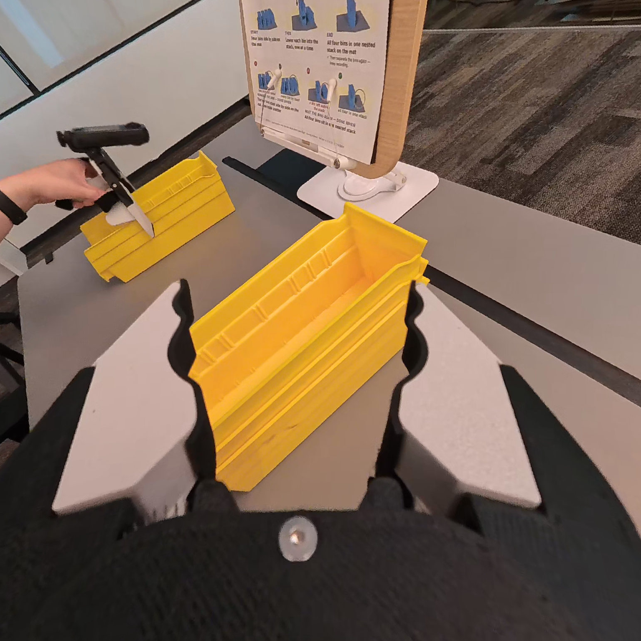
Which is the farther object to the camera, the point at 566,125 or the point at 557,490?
the point at 566,125

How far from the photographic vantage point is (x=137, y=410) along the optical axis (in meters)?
0.074

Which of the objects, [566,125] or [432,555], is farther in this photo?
[566,125]

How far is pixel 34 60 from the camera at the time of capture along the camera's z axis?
6.662ft

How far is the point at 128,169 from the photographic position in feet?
8.867

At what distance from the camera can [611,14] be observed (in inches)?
76.93

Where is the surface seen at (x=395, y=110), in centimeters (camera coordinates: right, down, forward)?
(7.6, -22.0, 34.4)

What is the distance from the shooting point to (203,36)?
8.126 ft

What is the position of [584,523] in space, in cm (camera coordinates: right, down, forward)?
(4.3, 3.3, 6.0)

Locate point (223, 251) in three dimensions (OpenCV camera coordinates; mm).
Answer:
(-184, -131, 614)

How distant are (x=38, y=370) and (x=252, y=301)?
50.5 centimetres

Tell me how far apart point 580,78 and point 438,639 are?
2.502 metres

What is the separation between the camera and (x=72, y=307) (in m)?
0.655

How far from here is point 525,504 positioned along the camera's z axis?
0.062 meters

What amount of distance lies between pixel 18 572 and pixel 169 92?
10.859 ft

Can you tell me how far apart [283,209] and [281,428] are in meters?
0.449

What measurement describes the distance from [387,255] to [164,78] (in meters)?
3.080

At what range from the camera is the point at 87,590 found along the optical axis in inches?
1.79

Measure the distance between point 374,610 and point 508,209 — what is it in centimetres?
54.4

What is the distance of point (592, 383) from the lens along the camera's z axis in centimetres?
34.1

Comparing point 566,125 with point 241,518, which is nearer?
point 241,518
